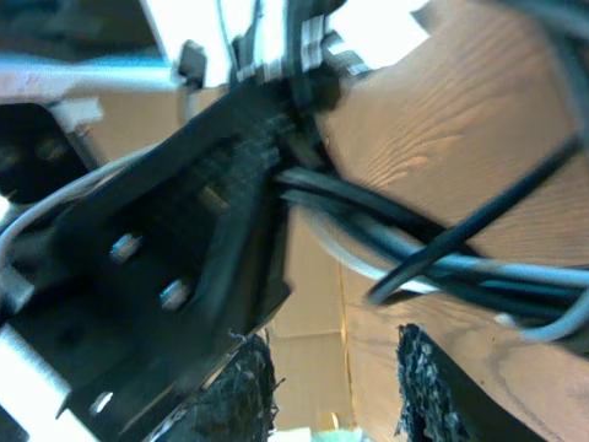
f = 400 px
Of the spot at <421, 145> and the spot at <461, 91>, nearest the camera position is the spot at <461, 91>.
From the viewpoint of this photo, the spot at <247, 365> is 8.2 centimeters away.
From the camera's viewpoint, the farther of the spot at <504, 116> and the spot at <23, 173> is the spot at <504, 116>.
The distance of the spot at <339, 313> from the spot at <421, 145> is about 55.4 centimeters.
